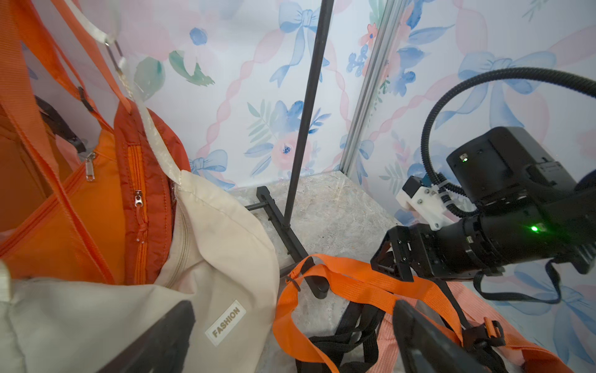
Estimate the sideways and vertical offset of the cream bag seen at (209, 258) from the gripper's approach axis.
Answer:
12.8 centimeters left and 14.4 centimeters down
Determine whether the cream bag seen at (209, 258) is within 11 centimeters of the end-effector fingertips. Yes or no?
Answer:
No
